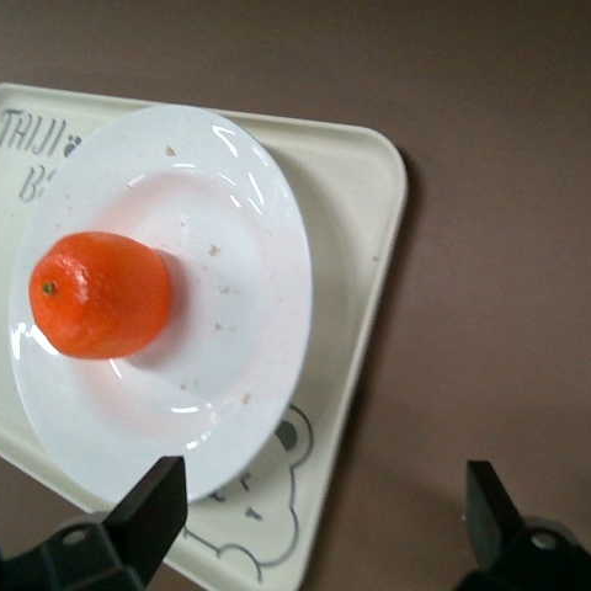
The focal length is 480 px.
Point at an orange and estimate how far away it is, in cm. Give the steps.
Position in the image: (100, 288)
Endpoints: (99, 232), (99, 357)
Apparent span = 357 − 232 = 125 px
Physical span ≈ 7.2 cm
Distance from the camera = focal length × physical span ÷ apparent span = 480 × 7.2 ÷ 125 = 27.6 cm
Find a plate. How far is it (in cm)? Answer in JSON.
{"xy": [174, 177], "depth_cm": 29.5}
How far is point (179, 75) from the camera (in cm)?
32.5
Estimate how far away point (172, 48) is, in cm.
32.9
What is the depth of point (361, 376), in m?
0.256
